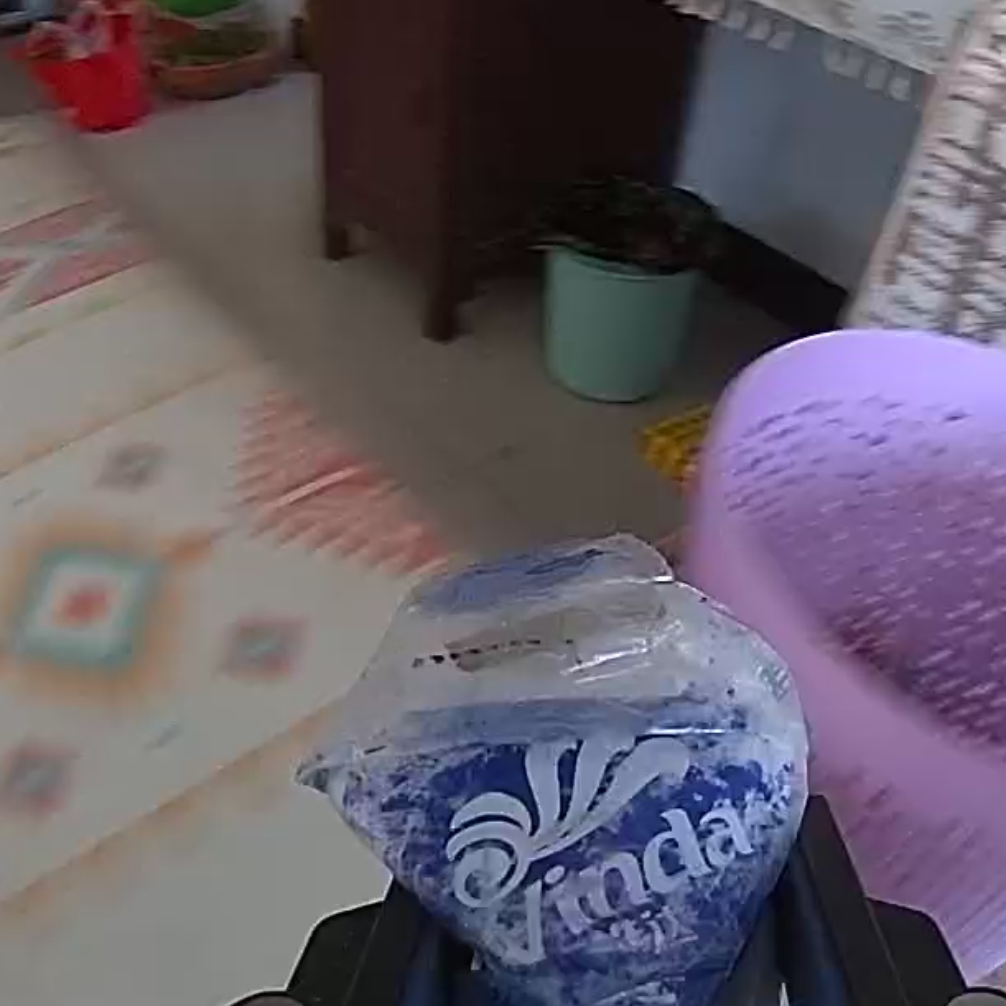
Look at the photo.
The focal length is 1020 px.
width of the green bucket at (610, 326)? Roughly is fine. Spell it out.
twenty-one centimetres
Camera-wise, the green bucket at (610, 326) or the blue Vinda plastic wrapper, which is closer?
the blue Vinda plastic wrapper
